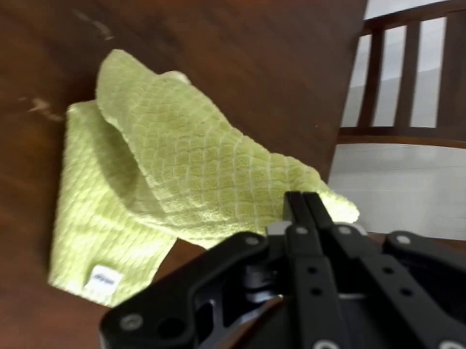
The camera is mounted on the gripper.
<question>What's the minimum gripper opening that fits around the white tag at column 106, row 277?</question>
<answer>3.1cm.</answer>
